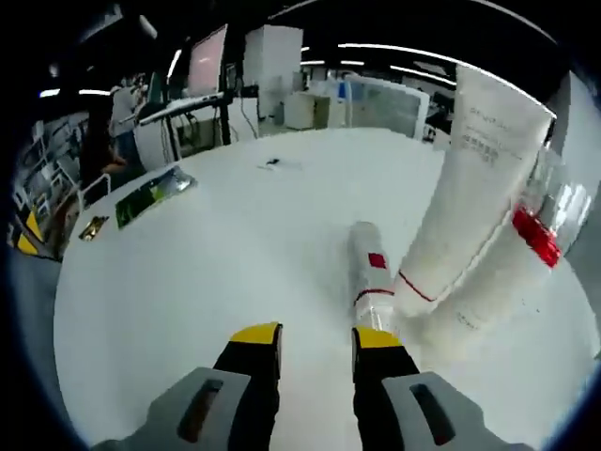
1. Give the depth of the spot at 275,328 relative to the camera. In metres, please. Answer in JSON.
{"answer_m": 0.094}
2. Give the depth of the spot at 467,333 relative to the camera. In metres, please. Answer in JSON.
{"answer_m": 0.096}
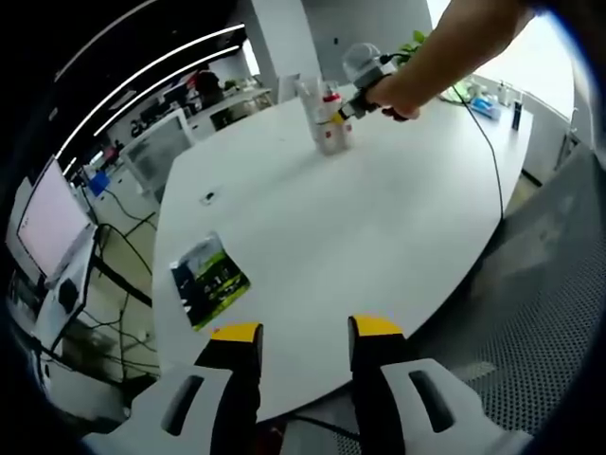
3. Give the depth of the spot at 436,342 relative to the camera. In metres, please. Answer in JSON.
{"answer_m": 0.157}
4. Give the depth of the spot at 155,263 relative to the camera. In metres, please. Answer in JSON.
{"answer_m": 0.342}
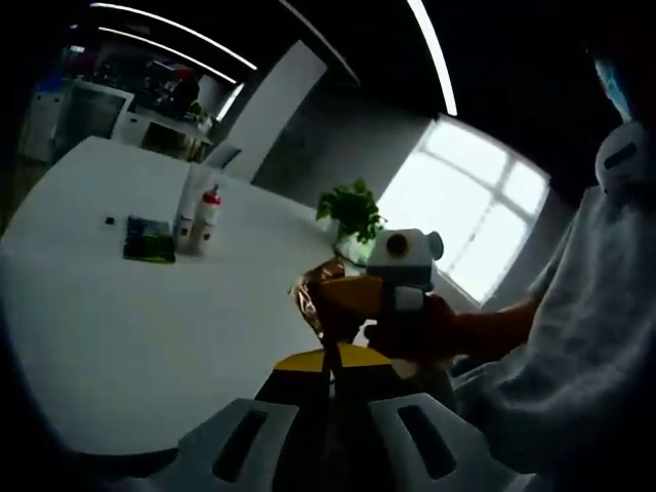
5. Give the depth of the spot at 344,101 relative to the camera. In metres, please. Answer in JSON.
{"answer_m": 3.006}
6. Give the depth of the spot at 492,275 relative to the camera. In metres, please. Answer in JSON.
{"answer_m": 1.879}
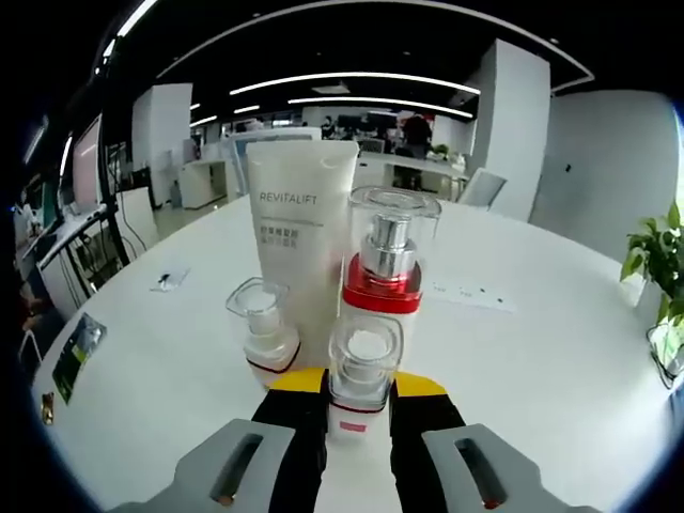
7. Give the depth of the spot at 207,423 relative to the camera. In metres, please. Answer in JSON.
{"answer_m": 0.127}
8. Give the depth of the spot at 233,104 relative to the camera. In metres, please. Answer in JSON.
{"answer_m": 3.834}
